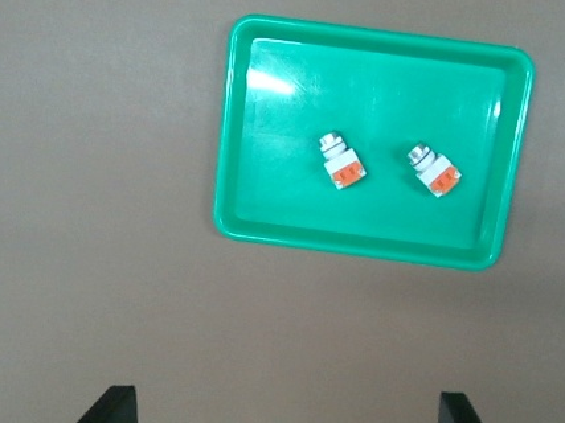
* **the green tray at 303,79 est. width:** 336 mm
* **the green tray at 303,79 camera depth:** 590 mm
